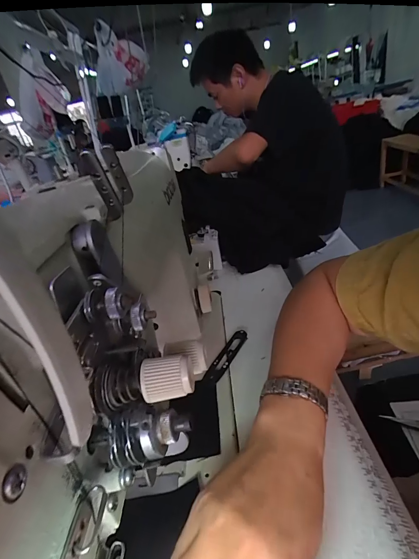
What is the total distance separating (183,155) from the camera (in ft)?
3.550

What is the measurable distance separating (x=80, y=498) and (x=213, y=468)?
179 millimetres

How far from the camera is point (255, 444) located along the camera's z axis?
228mm

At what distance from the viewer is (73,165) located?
5.753ft

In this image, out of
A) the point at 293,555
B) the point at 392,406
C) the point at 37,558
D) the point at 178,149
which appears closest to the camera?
the point at 37,558

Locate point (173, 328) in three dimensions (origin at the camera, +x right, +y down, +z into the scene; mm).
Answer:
(-50, 67, 416)

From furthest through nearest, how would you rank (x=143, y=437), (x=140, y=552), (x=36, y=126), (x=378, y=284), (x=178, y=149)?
(x=36, y=126) → (x=178, y=149) → (x=378, y=284) → (x=140, y=552) → (x=143, y=437)

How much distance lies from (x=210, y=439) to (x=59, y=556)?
0.251 metres

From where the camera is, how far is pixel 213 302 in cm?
51.6

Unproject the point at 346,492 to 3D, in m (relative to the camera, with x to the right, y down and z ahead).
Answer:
(0.111, 0.171, 0.245)

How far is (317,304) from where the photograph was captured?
34.6 cm

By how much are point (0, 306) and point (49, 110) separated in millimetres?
1617

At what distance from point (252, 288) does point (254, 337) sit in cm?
12.5

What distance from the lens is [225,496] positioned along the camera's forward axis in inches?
7.64

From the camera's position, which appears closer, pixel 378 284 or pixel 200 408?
pixel 378 284

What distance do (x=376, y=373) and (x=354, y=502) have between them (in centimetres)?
53.9

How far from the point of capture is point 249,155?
0.895 meters

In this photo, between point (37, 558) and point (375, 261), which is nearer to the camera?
point (37, 558)

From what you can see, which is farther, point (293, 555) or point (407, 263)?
point (407, 263)

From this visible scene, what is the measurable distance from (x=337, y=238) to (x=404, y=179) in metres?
1.720

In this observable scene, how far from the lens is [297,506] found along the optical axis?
18.9 centimetres

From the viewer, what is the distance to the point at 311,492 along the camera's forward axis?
200 mm

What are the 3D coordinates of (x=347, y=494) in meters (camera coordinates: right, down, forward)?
(0.111, 0.172, 0.244)
